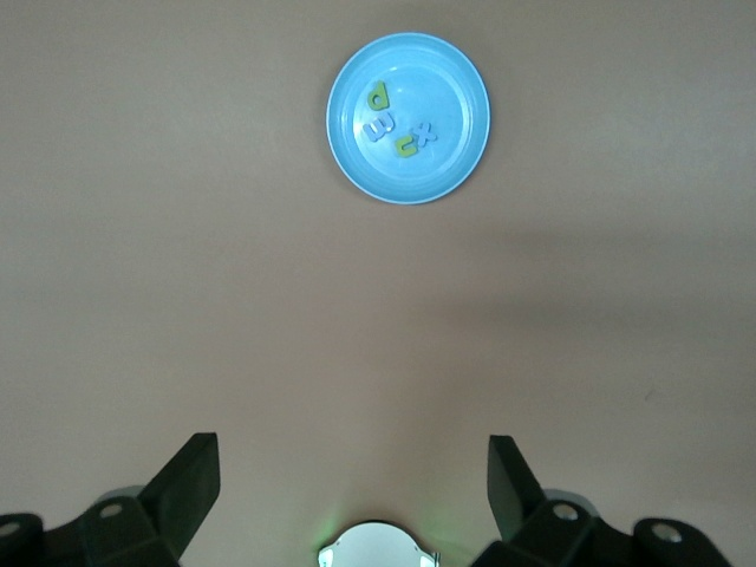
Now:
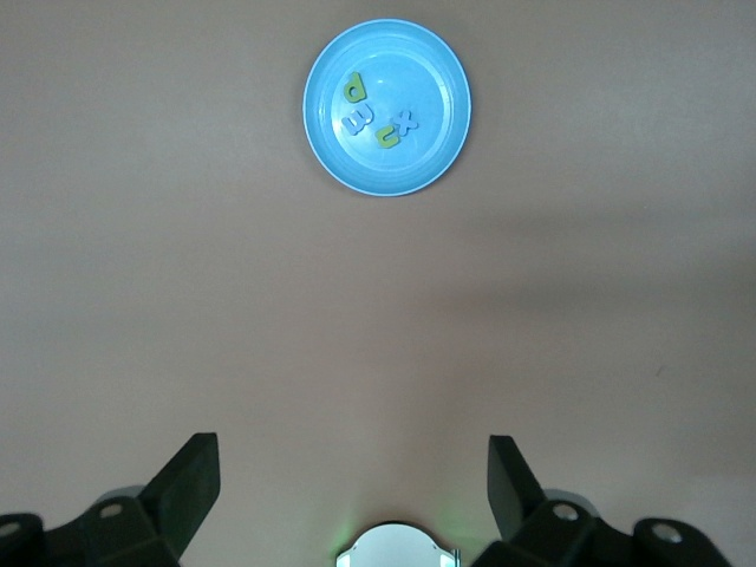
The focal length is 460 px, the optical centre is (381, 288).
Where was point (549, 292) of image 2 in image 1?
[549, 309]
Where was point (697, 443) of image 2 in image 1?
[678, 467]
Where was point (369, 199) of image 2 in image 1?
[382, 204]
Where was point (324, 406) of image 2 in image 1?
[320, 402]
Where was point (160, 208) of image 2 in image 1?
[177, 196]
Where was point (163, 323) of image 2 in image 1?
[170, 308]
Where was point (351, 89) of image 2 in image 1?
[375, 97]
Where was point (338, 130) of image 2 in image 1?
[358, 136]
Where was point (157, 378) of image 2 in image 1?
[159, 361]
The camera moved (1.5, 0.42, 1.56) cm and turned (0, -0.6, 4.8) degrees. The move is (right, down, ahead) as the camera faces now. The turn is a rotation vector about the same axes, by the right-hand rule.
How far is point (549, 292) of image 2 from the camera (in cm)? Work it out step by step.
Match in image 1: (549, 309)
Lens distortion: small
With the camera's turn undone = (549, 309) rotated by (0, 0.6, -4.8) degrees = (556, 295)
Shift in x = 556 - 549 = 7 px, too small to triangulate
Depth ≈ 61.6 cm
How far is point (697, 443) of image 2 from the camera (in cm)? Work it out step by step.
Match in image 1: (678, 467)
Lens distortion: small
With the camera's turn undone = (678, 467) rotated by (0, 0.6, -4.8) degrees = (699, 442)
Shift in x = 699 - 697 = 2 px, too small to triangulate
Depth ≈ 66.5 cm
